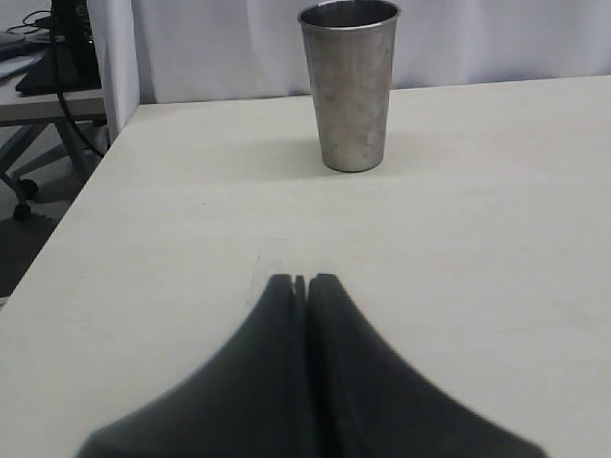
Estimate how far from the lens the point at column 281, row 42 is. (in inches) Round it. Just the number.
25
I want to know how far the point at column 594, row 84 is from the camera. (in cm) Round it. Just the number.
63
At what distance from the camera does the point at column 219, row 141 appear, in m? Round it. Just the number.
0.59
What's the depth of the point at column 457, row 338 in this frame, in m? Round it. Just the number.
0.35
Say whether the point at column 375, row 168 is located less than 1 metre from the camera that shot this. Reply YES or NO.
YES
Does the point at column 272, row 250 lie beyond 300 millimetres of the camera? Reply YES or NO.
YES
